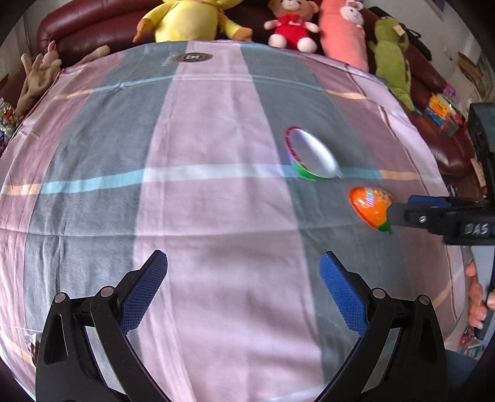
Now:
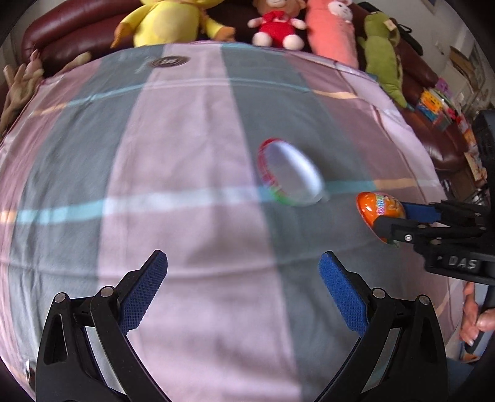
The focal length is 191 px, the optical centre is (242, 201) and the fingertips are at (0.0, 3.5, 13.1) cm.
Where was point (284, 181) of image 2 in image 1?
[306, 160]
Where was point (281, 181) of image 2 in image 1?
[303, 159]
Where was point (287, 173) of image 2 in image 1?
[308, 154]
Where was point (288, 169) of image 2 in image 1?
[308, 151]
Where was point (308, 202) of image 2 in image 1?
[326, 177]
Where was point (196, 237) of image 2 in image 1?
[231, 201]
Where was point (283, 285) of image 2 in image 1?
[306, 248]
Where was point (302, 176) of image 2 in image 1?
[320, 158]
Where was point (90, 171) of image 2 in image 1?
[125, 146]
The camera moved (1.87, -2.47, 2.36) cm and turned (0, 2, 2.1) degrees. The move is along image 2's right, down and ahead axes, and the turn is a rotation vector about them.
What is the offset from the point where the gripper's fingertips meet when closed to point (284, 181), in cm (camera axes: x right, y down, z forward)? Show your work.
In image 1: (306, 160)
Lens distortion: too large to triangulate
Estimated depth ≈ 14.9 cm
Right of the camera = (x - centre x) * depth / focal length = (284 - 242) * 14.9 / 191 = 3.3 cm
Down from the camera = (y - centre y) * depth / focal length = (181 - 201) * 14.9 / 191 = -1.6 cm
From the fingertips = (right, down, depth) - fingertips = (3.3, -1.6, 14.9) - (0.0, 3.5, 13.1) = (3.3, -5.1, 1.8) cm
Would the fingertips close on that exact spot? no
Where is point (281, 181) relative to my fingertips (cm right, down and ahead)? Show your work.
In image 1: (303, 159)
Lens distortion: too large to triangulate
Estimated depth ≈ 14.8 cm
Right of the camera = (x - centre x) * depth / focal length = (281 - 242) * 14.8 / 191 = 3.0 cm
Down from the camera = (y - centre y) * depth / focal length = (181 - 201) * 14.8 / 191 = -1.5 cm
From the fingertips = (right, down, depth) - fingertips = (3.0, -1.5, 14.8) - (0.0, 3.5, 13.1) = (3.0, -5.0, 1.7) cm
Would the fingertips close on that exact spot? no
